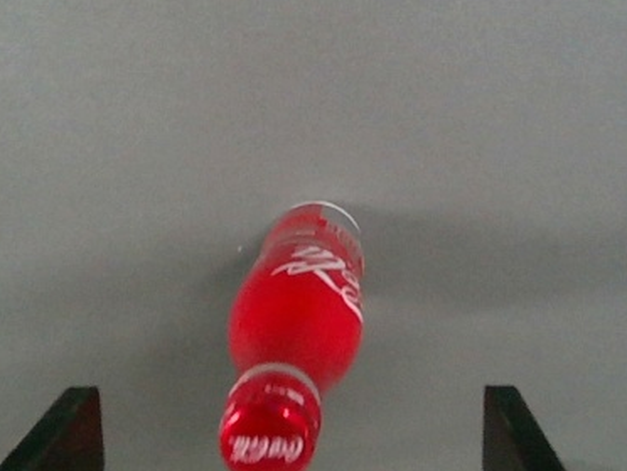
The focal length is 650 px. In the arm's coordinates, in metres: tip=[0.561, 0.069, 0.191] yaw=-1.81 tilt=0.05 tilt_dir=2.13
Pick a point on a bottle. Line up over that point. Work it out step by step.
Bottle: pixel (294, 318)
Where the gripper would land: (304, 304)
Gap right in the picture ≈ -0.004 m
Gap up in the picture ≈ -0.002 m
Picture right, in the arm's axes = (cos(yaw), sin(yaw)) = (cos(-1.81), sin(-1.81)) = (-0.237, -0.972)
Picture up, in the arm's axes = (-sin(yaw), cos(yaw)) = (0.972, -0.237)
Move = gap right * picture right + gap up * picture up = -0.004 * (-0.237, -0.972) + (-0.002) * (0.972, -0.237) = (-0.001, 0.004) m
Goal = tip + move = (0.561, 0.069) + (-0.001, 0.004) = (0.560, 0.073) m
Distance to move = sqrt((-0.001)^2 + 0.004^2) = 0.004 m
Lined up before moving (within 0.02 m)? 0.004 < 0.02, so yes
